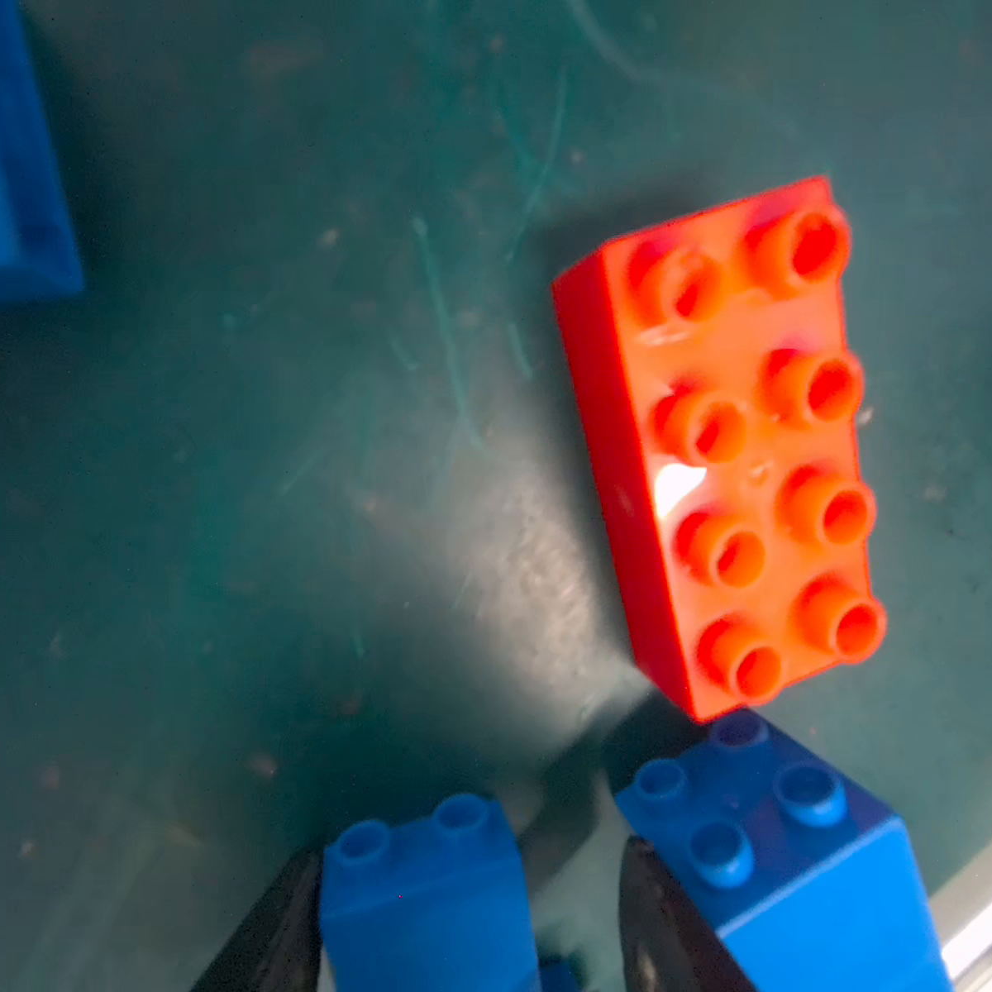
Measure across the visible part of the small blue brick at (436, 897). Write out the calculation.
Physical size: about 3.1 cm
Endpoints: (319, 907), (527, 890)
Size in the image = sqrt((527 - 319)^2 + (907 - 890)^2) = 209 px
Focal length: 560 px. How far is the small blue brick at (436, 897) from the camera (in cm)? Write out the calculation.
Depth = focal length * physical size / size in the image = 560 * 3.1 / 209 = 8.3 cm
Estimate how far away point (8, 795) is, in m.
0.086
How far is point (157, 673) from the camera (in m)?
0.087
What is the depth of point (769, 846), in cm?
8.6
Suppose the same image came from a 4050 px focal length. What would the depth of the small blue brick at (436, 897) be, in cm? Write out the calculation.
Depth = focal length * physical size / size in the image = 4050 * 3.1 / 209 = 60.1 cm
